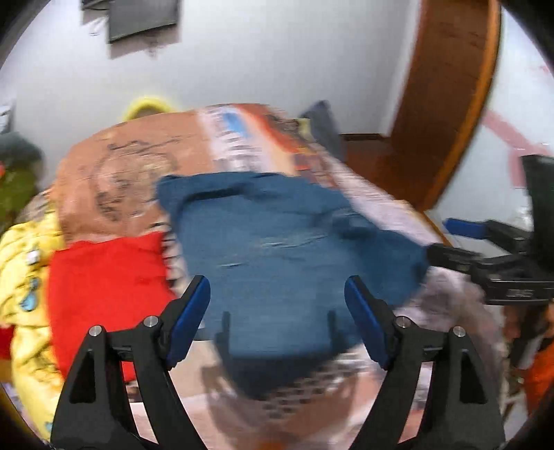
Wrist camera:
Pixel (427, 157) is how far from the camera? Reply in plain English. The camera sees pixel (427, 157) at a depth of 58.6 inches.
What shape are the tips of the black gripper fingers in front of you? The gripper fingertips are rounded.
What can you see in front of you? Clothes, fabric, a door and robot grippers
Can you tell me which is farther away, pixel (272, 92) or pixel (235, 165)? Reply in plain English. Of pixel (272, 92) and pixel (235, 165), the more distant from the viewpoint is pixel (272, 92).
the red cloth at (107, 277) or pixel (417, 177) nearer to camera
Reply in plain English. Between the red cloth at (107, 277) and pixel (417, 177), the lens is nearest to the red cloth at (107, 277).
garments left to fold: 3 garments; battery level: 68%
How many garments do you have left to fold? 3 garments
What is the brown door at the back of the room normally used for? Entering and leaving the room
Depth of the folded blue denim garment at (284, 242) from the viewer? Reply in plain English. The range from the camera to the folded blue denim garment at (284, 242) is 9.1 inches.
